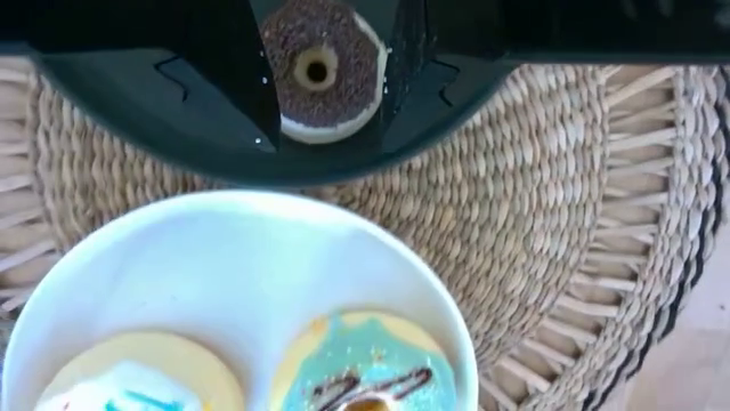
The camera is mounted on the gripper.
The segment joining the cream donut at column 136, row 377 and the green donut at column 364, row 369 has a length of 3.4 in.
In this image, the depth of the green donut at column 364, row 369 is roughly 5.7 in.
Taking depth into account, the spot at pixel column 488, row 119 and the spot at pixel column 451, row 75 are 4.3 in apart.
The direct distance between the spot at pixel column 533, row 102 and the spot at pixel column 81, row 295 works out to 8.2 in.
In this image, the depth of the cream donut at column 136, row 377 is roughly 5.5 in.
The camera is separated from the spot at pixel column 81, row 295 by 5.9 in.
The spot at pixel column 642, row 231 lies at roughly 7.2 in from the camera.
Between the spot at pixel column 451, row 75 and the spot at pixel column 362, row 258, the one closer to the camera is the spot at pixel column 451, row 75.
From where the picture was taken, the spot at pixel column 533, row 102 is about 6.5 in away.
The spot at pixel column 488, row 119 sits 6.5 in from the camera.
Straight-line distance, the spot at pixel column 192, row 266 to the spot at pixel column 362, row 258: 3.0 in.
